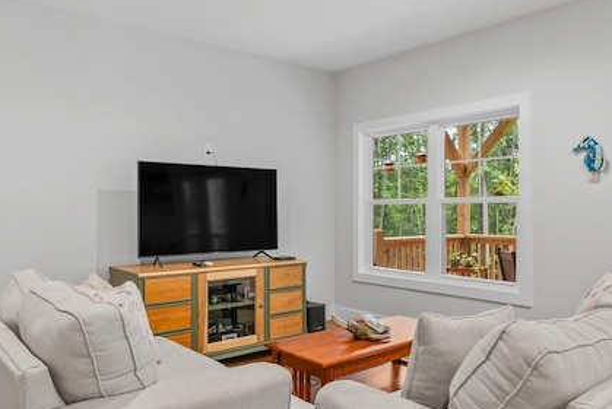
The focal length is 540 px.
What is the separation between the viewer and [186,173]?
13.8ft

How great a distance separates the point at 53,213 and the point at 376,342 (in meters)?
2.43

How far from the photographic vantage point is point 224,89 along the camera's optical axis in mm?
4694

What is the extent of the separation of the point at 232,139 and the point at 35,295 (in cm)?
305

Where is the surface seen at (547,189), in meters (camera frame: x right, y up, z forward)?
(1.71, 0.11, 3.76)

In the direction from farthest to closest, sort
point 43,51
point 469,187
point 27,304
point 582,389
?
point 469,187, point 43,51, point 27,304, point 582,389

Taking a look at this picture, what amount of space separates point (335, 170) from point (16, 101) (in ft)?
9.51

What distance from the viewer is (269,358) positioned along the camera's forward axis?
4214mm

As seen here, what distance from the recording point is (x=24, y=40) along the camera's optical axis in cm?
371

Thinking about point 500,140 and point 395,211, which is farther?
point 395,211

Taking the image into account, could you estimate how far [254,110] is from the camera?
4.89m

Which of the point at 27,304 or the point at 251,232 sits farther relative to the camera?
the point at 251,232

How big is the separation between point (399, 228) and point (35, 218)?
3050mm

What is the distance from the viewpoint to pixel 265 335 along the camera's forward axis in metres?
4.29

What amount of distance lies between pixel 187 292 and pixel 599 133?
3.02 meters

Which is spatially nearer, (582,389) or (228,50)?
(582,389)

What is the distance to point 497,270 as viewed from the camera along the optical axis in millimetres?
4288

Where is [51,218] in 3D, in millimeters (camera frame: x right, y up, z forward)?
(-1776, -99, 3817)

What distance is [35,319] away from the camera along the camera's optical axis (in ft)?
5.52

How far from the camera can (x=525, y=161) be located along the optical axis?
3.89 metres

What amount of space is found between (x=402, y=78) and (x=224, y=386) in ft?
12.2

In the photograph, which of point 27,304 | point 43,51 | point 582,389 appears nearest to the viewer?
point 582,389

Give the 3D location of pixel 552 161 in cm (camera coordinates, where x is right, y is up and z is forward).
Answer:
(174, 30, 373)
